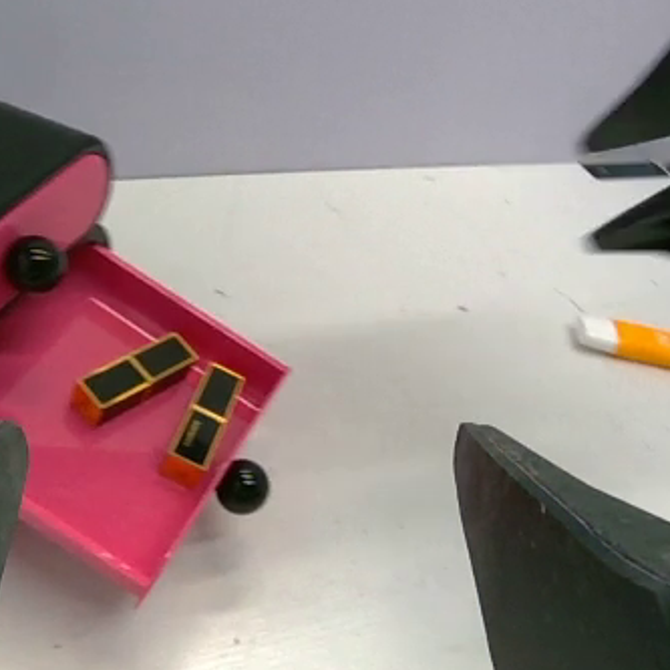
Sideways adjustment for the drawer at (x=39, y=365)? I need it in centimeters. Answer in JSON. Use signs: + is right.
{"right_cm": -11.7}
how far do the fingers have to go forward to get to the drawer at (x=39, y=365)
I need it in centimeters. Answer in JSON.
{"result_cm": 18.1}
